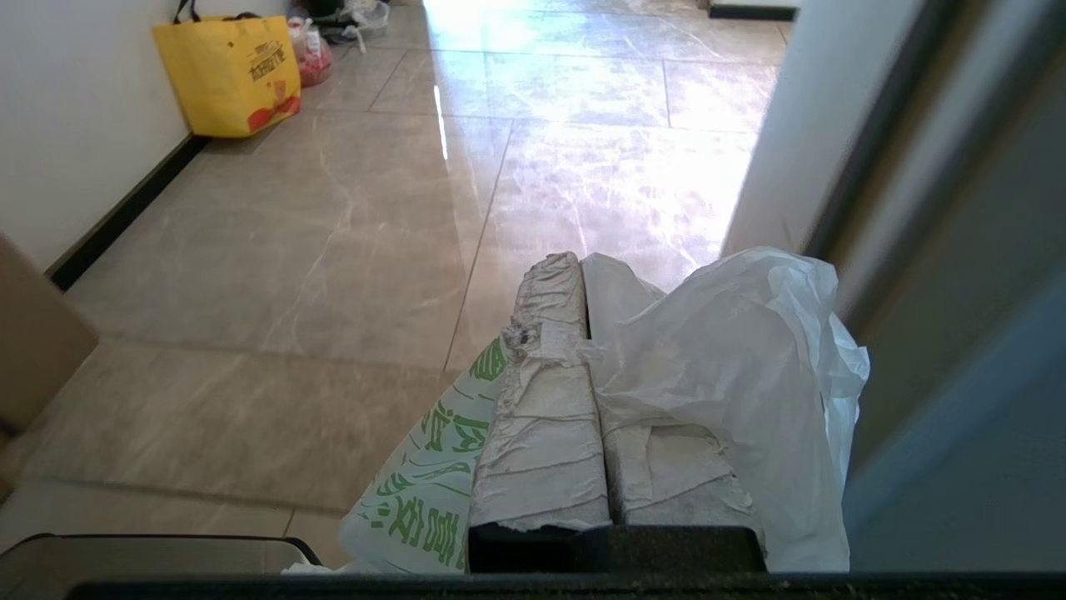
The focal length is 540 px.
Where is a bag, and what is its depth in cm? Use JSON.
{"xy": [227, 55], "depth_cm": 123.3}
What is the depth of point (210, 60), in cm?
121.9
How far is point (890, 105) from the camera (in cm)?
31.2
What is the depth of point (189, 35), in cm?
118.7
